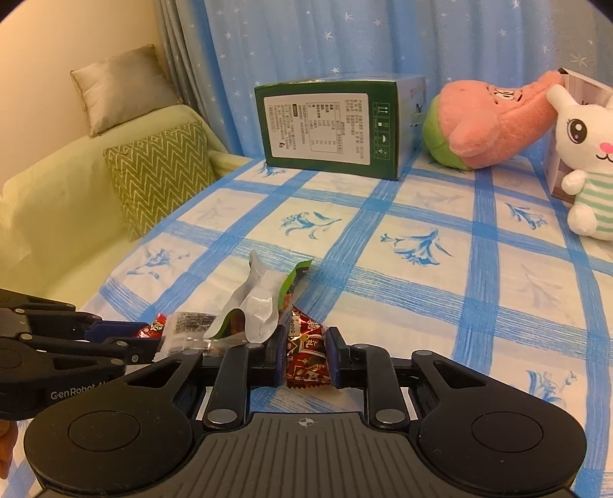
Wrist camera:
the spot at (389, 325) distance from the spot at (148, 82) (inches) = 52.6
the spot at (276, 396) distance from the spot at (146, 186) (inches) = 37.5
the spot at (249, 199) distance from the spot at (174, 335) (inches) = 8.8
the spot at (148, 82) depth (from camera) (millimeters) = 925
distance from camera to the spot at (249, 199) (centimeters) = 34.5
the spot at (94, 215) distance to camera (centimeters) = 86.8
